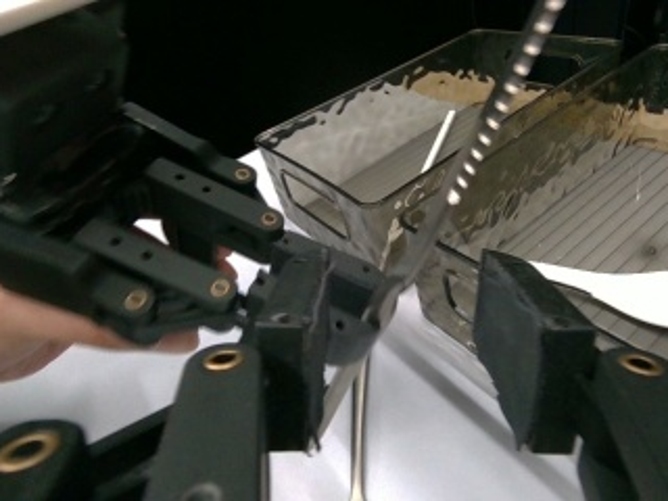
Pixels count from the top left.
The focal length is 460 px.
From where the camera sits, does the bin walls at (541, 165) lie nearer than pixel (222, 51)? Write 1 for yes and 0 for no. 1
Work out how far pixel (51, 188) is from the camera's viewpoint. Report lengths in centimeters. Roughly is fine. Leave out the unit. 14
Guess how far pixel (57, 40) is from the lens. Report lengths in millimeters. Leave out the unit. 127
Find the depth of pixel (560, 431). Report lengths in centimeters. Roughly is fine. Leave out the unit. 7
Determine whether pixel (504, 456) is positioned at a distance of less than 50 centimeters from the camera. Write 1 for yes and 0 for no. 1
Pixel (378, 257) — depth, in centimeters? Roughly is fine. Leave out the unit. 28
